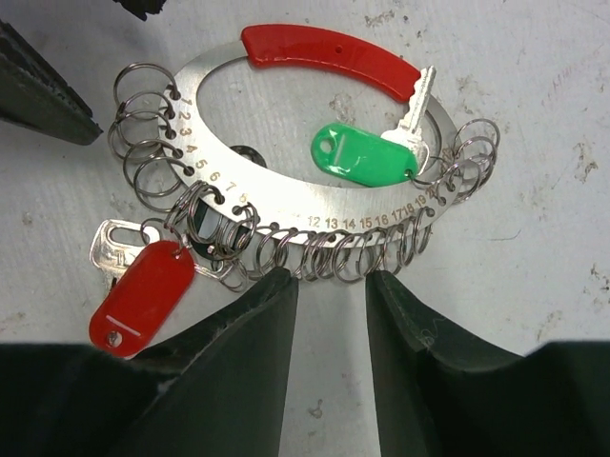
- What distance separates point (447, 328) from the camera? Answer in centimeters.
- 8.8 centimeters
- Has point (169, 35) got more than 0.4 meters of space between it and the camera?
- no
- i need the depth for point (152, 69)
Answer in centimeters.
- 17.1 centimeters
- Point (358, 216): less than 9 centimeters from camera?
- no
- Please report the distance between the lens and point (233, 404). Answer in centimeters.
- 7.1 centimeters
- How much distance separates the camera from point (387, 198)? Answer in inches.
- 7.3 inches
